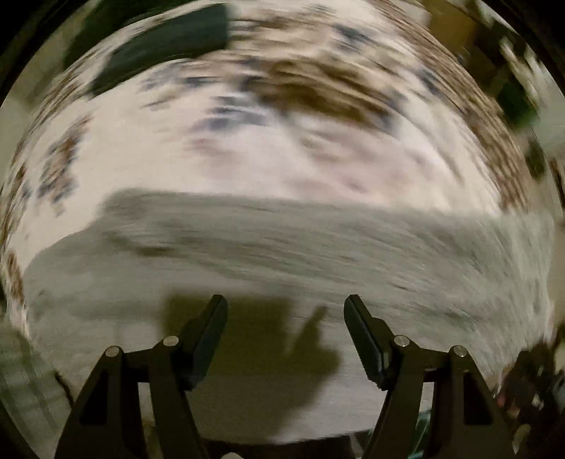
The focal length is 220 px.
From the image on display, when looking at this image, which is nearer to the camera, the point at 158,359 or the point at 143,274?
the point at 158,359

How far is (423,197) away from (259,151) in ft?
0.494

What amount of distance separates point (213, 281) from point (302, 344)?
8.4 cm

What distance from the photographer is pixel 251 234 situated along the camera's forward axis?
16.5cm

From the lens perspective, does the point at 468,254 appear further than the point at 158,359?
Yes

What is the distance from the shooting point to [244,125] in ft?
0.594

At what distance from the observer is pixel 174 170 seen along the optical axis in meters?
0.176

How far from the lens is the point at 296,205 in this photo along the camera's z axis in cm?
16.5

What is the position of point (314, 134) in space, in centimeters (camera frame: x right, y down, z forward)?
(2.7, -9.3, 17.3)

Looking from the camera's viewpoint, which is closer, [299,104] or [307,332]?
[307,332]

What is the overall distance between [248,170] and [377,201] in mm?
109

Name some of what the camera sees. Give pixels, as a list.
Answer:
- dark green garment [170,46]

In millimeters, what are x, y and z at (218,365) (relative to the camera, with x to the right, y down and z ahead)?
(-54, 102, 146)

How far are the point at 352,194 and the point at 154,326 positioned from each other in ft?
0.674

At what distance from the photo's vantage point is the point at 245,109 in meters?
0.185

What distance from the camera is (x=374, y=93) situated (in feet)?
0.593

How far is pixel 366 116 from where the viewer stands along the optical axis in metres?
0.175

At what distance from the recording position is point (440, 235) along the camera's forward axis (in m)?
0.157
